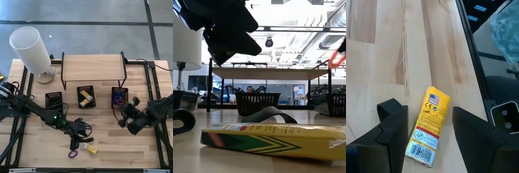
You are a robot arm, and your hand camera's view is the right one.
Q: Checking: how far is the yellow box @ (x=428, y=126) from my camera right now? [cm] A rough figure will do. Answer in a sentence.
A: I'd estimate 19 cm.
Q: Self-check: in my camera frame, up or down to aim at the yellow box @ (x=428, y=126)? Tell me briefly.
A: Needs to go down.
